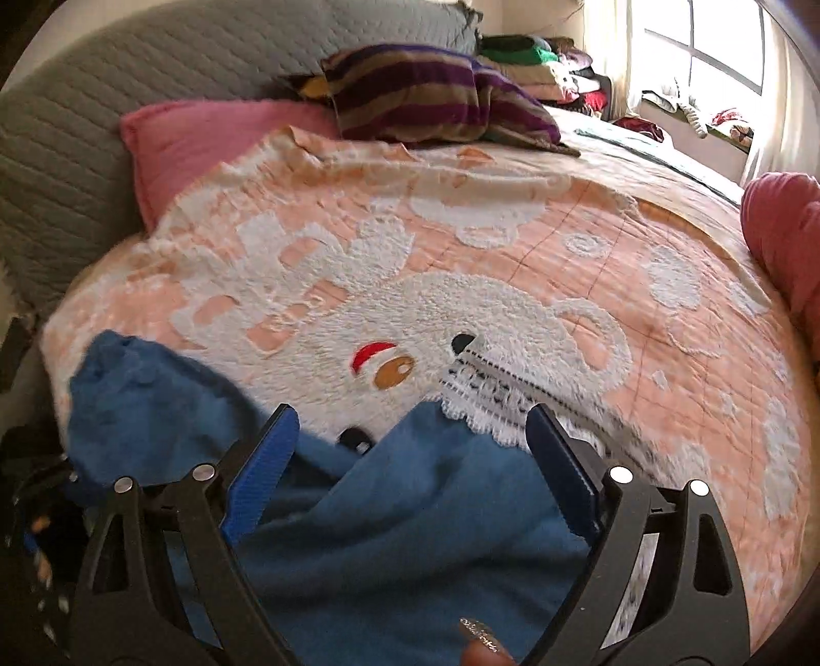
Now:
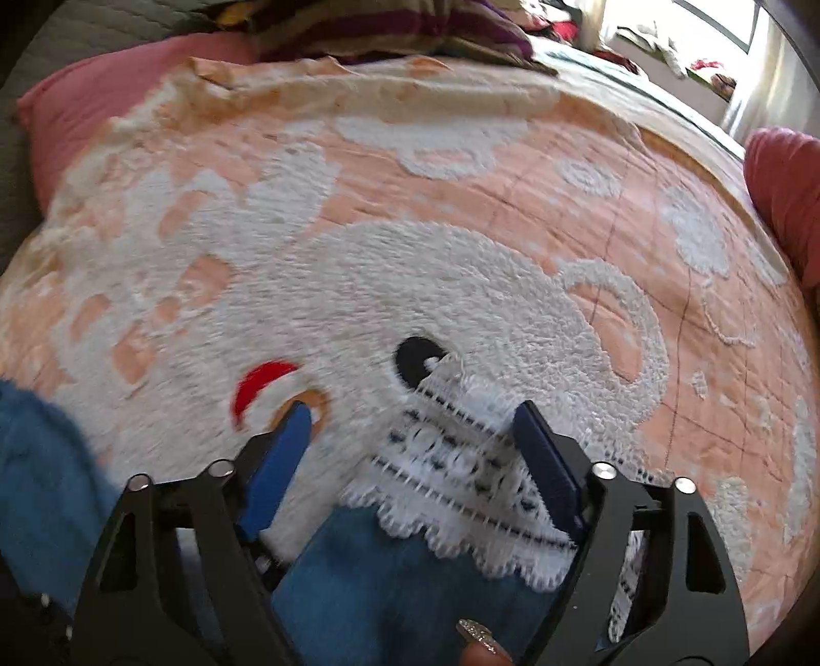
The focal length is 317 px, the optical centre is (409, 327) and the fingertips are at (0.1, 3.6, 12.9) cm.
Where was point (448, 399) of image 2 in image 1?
[478, 352]
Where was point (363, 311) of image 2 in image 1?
[434, 319]
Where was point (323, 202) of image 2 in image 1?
[406, 258]
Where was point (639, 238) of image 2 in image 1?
[618, 285]
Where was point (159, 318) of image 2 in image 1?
[291, 315]
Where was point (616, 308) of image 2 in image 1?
[592, 327]
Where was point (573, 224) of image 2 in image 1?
[567, 277]
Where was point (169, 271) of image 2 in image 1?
[296, 288]
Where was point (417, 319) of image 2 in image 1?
[465, 325]
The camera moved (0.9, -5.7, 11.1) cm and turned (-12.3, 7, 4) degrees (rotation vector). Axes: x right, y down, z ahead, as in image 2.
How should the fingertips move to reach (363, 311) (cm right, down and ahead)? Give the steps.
Match in image 1: (434, 319)
Lens distortion: small
With the camera's turn undone = (434, 319) rotated by (12.3, -7, -4) degrees = (392, 249)
Parallax in y = 249 - 311 = -62 px
Pixels from centre = 249 - 327 = -78 px
Depth = (focal length · move down - pixels from centre · move ahead) / parallax = (317 · (-5.7) - (-78) · 11.1) / (-62) = (-1806.9 - (-865.8)) / (-62) = -941.1 / (-62) = 15.2 cm
Right of the camera = (x - centre x) · depth / focal length = (363 - 409) · 15.2 / 317 = -2.2 cm
Down from the camera = (y - centre y) · depth / focal length = (311 - 327) · 15.2 / 317 = -0.8 cm
From the fingertips = (right, down, depth) - fingertips = (-2.2, -0.8, 15.2) - (0.1, 3.6, 12.9) = (-2.3, -4.4, 2.3) cm
Is that point where the fingertips would close? no
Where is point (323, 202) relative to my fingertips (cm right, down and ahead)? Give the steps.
Match in image 1: (406, 258)
Lens distortion: too large to triangulate
Depth ≈ 20.3 cm
Right of the camera ≈ -6.0 cm
Down from the camera ≈ -8.7 cm
From the fingertips = (right, down, depth) - fingertips = (-6.0, -8.7, 20.3) - (0.1, 3.6, 12.9) = (-6.1, -12.3, 7.4) cm
Is that point where the fingertips would close? no
